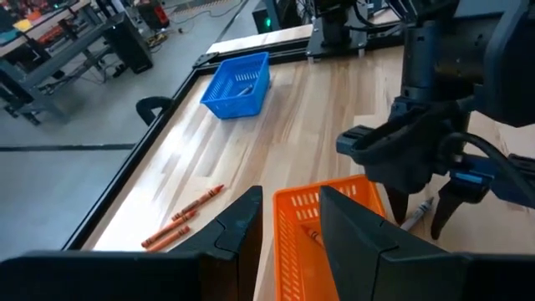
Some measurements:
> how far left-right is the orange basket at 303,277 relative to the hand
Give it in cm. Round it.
3 centimetres right
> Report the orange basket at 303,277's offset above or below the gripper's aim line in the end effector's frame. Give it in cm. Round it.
17 centimetres down
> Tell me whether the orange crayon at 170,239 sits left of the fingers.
Yep
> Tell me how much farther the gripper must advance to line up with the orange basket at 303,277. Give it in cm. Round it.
13 centimetres
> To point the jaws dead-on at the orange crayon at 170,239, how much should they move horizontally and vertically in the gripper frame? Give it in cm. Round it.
15 centimetres left, then 19 centimetres down
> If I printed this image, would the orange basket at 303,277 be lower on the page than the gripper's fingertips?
Yep
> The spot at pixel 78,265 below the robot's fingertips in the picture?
Yep
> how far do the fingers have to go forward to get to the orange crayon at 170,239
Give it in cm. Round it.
22 centimetres
